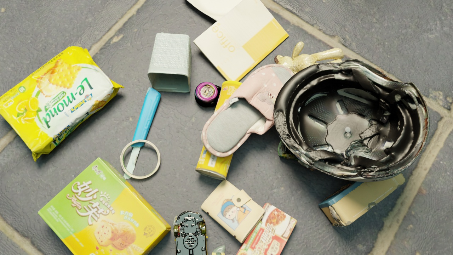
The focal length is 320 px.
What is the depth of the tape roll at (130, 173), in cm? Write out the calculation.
Opposite edges: (119, 159), (160, 159)
Actual size across the line of sight ≈ 9.0 cm
Size in the image = 160 - 119 = 41 px
Distance = focal length · actual size / size in the image = 320 · 9.0 / 41 = 70.2 cm
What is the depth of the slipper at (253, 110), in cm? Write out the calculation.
Opposite edges: (289, 69), (210, 152)
Actual size across the line of sight ≈ 24.2 cm
Size in the image = √((289 - 210)² + (152 - 69)²) = 115 px
Distance = focal length · actual size / size in the image = 320 · 24.2 / 115 = 67.3 cm
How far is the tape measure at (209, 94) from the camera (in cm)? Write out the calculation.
Opposite edges: (194, 94), (219, 94)
Actual size across the line of sight ≈ 5.8 cm
Size in the image = 219 - 194 = 25 px
Distance = focal length · actual size / size in the image = 320 · 5.8 / 25 = 74.2 cm
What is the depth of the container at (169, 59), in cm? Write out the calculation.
Opposite edges: (168, 33), (168, 91)
Actual size across the line of sight ≈ 13.6 cm
Size in the image = 91 - 33 = 58 px
Distance = focal length · actual size / size in the image = 320 · 13.6 / 58 = 75.0 cm
